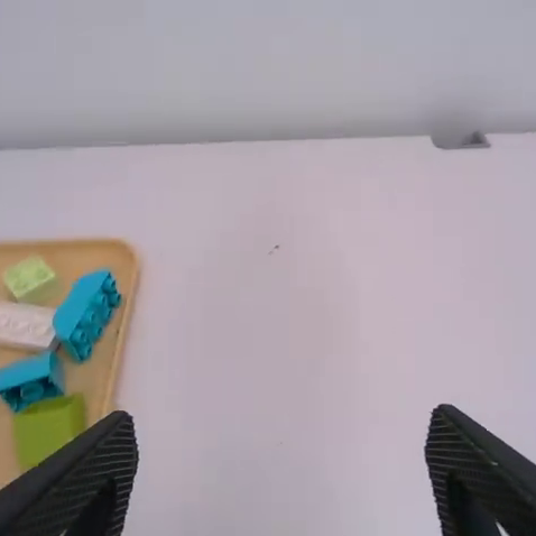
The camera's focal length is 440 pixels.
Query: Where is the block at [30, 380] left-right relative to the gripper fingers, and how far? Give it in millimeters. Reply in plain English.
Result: Lining my fingers up with the block at [30, 380] takes a sideways move of 154 millimeters left.
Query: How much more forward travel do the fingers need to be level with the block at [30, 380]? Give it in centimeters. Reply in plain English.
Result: The forward distance from the fingertips along the gripper's pointing direction to the block at [30, 380] is 14.1 centimeters.
